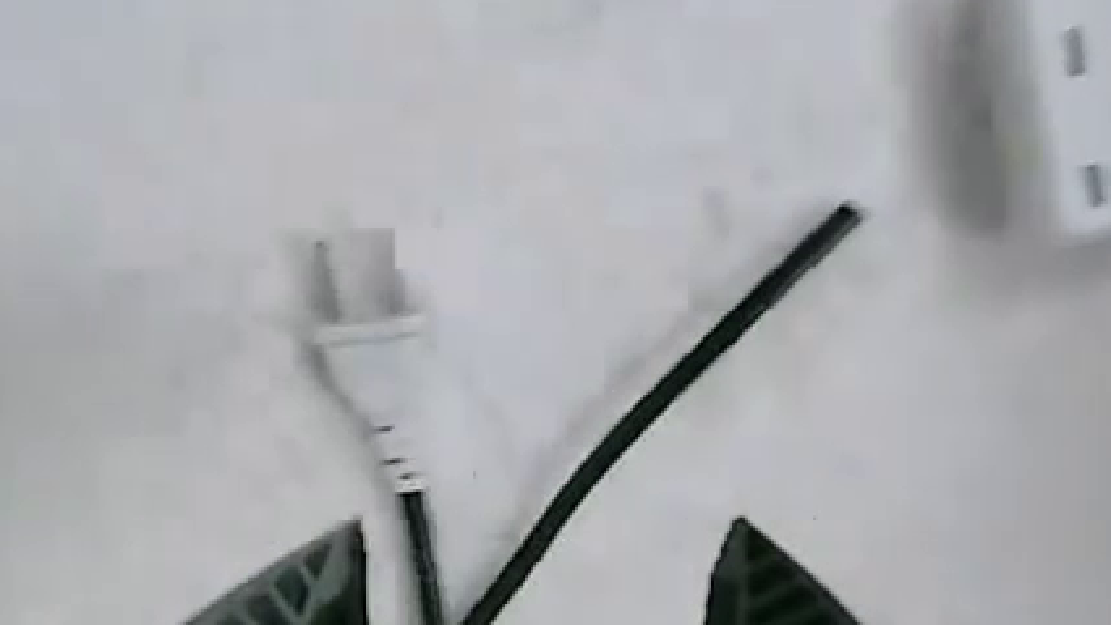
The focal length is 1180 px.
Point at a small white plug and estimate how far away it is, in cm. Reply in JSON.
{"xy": [369, 333], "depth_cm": 24.3}
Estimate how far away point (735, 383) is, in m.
0.237
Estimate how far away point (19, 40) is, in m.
0.241
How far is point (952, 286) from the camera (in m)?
0.228
